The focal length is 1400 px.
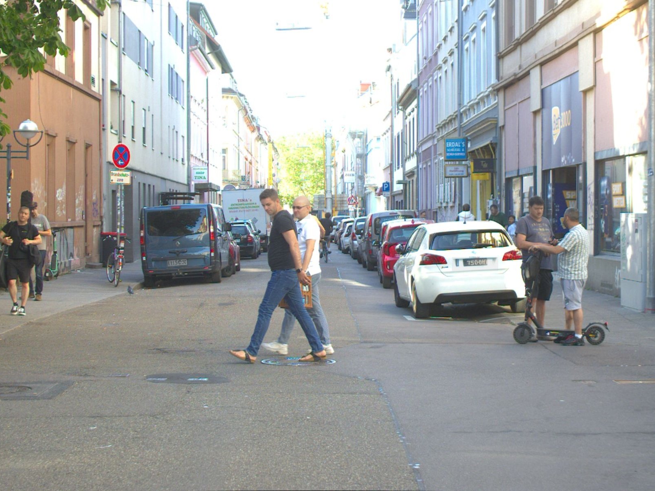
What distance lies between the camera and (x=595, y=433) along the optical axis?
10092 mm

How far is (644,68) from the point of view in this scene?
23585 millimetres

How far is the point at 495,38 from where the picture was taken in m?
43.5

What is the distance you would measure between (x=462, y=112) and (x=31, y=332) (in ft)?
125

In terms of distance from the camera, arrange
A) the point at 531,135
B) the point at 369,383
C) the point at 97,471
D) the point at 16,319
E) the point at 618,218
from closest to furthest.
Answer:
the point at 97,471 → the point at 369,383 → the point at 16,319 → the point at 618,218 → the point at 531,135

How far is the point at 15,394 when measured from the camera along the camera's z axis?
1210 cm

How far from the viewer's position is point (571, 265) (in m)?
16.8

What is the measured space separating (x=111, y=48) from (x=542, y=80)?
48.3ft

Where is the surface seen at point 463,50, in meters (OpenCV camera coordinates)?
(5.12, -7.30, 52.78)

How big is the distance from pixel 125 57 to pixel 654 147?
2586cm

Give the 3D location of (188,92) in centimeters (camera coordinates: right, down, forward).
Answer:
(-665, -728, 6688)

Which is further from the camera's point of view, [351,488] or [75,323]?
[75,323]

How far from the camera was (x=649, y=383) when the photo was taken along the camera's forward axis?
13265mm

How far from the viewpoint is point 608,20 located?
26443 mm

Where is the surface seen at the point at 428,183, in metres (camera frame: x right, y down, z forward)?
(5.18, -3.13, 71.80)

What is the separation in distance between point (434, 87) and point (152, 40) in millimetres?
19758

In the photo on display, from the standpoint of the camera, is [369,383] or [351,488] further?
[369,383]

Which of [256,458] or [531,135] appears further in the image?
[531,135]

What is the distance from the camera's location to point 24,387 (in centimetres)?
1267

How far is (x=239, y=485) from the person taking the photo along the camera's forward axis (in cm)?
802

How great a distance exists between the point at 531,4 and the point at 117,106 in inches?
576

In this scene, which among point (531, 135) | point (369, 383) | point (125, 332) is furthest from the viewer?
point (531, 135)

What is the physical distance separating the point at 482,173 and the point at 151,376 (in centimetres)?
3637
